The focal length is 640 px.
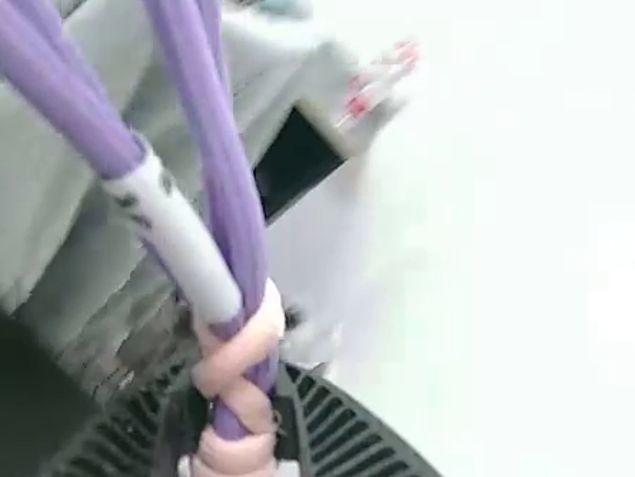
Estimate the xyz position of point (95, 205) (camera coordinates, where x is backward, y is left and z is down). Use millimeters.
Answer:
(-582, 201, -30)

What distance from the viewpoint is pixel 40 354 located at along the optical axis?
48.5cm

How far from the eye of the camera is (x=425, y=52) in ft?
5.597

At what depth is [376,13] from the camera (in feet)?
5.812

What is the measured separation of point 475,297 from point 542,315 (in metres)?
0.156

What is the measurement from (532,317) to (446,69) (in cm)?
69.3

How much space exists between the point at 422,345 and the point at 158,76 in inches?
40.96

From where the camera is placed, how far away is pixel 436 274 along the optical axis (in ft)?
4.993

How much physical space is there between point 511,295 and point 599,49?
594mm

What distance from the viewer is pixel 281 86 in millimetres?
610

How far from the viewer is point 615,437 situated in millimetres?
1190

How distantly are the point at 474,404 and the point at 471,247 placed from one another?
38.3 cm

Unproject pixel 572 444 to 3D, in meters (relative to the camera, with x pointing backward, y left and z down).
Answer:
(-1.220, -0.484, 0.391)

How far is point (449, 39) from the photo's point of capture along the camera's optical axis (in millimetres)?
1679

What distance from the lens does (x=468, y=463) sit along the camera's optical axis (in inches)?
48.74

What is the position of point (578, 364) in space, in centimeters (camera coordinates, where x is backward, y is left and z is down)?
(-125.1, -50.4, 24.4)

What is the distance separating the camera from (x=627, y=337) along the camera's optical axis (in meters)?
1.228

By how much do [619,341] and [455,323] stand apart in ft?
1.076
